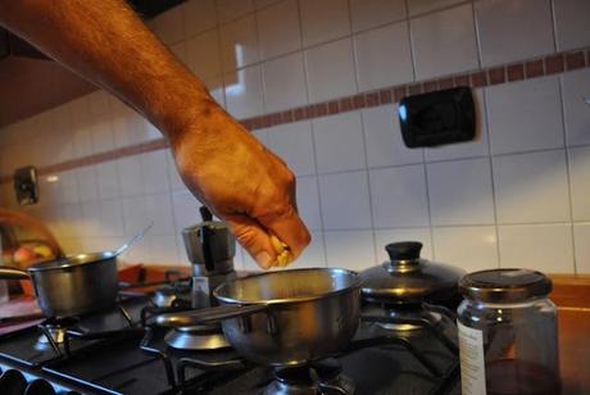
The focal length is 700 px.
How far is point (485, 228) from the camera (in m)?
1.007
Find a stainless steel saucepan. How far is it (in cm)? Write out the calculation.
Position in the image: (282, 314)
Endpoints: (157, 322), (359, 309)
Apparent size = √((359 − 157)² + (322 − 309)²) = 202 px
Physical size ≈ 20.4 cm
Depth = focal length × physical size ÷ apparent size = 700 × 20.4 ÷ 202 = 70.7 cm
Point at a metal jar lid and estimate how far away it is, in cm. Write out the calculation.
Position in the image: (505, 285)
Endpoints: (459, 286), (552, 285)
Apparent size = √((552 − 459)² + (286 − 285)²) = 93 px
Physical size ≈ 8.9 cm
Depth = focal length × physical size ÷ apparent size = 700 × 8.9 ÷ 93 = 67.0 cm
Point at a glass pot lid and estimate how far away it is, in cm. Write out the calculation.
Position in the image: (408, 277)
Endpoints: (361, 277), (463, 273)
Apparent size = √((463 − 361)² + (277 − 273)²) = 102 px
Physical size ≈ 13.1 cm
Depth = focal length × physical size ÷ apparent size = 700 × 13.1 ÷ 102 = 89.9 cm
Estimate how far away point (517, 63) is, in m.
0.959
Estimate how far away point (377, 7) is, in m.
1.069
